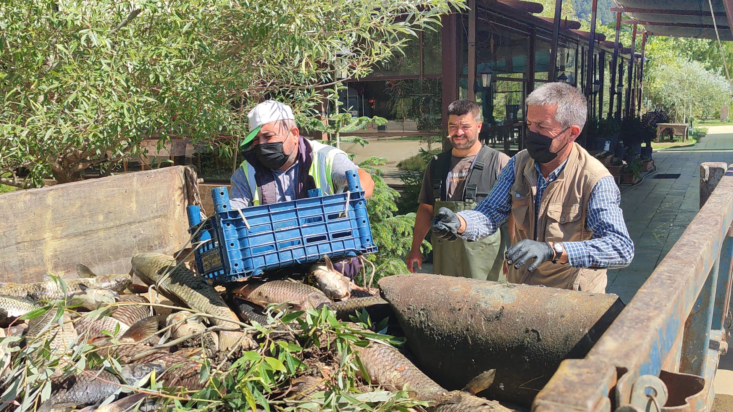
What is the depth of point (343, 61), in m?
6.05
